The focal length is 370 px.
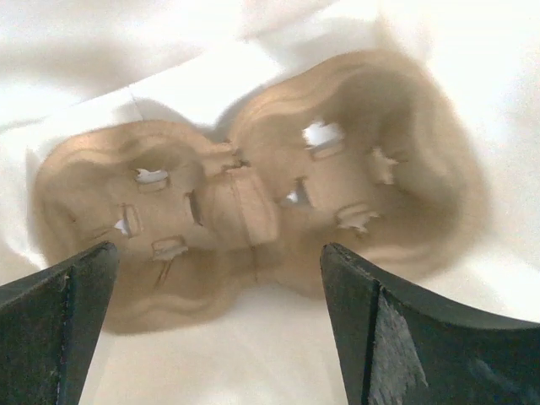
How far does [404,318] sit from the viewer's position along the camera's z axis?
3.23 inches

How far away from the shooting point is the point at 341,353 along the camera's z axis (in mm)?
127

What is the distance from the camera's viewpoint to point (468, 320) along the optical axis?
0.071 meters

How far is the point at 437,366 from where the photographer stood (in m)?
0.070

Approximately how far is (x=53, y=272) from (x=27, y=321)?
22 mm

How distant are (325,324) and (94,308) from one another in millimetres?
123

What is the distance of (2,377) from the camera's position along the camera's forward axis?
0.071 m

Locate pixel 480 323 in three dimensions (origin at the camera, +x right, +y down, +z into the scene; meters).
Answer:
(0.037, 0.022, 0.068)

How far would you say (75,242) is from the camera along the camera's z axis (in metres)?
0.157

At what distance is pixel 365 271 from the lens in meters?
0.110

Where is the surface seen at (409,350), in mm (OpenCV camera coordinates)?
(29, 31, 80)

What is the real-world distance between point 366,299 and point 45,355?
8.6cm

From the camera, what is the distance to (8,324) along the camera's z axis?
0.073 metres

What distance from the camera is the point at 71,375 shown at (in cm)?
10.3

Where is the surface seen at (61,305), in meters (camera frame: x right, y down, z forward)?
(-0.058, 0.029, 0.096)
